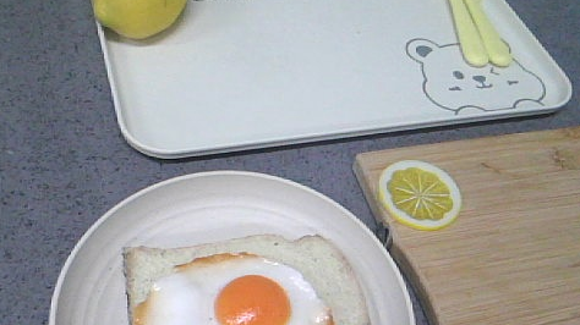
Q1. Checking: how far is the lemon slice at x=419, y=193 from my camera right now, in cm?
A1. About 41.0 cm from the camera.

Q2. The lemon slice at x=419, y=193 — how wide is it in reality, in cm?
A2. Best guess: 5.8 cm.

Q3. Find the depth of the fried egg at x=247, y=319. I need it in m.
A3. Approximately 0.327 m.

